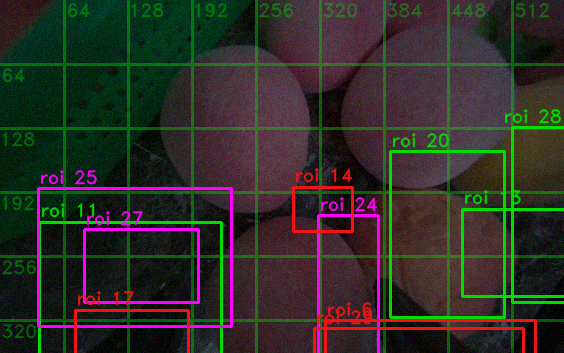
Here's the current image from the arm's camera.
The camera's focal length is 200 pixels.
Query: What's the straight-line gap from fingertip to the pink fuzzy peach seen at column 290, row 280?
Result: My estimate: 2.5 cm.
